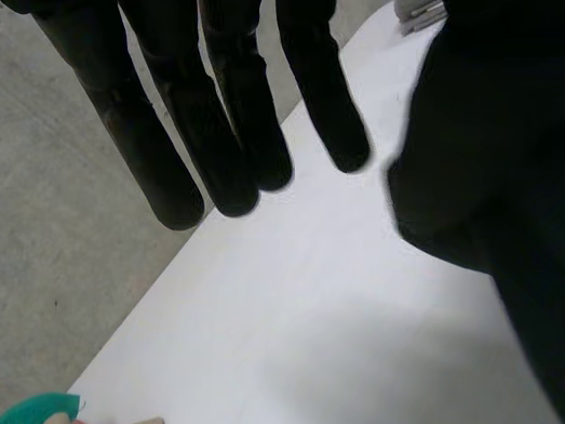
Depth-wise, point [286, 66] or point [334, 291]: which comes first?
Answer:
point [334, 291]
Depth-wise, point [507, 399] or point [14, 117]: which comes first?
Answer:
point [507, 399]
Depth-wise, point [361, 263] or point [418, 268]: which comes first?
Answer:
point [418, 268]
Point [397, 127] — depth?
Answer:
18.8 in
What's the spatial distance between point [14, 117] and point [361, 263]?
Answer:
21.9 in
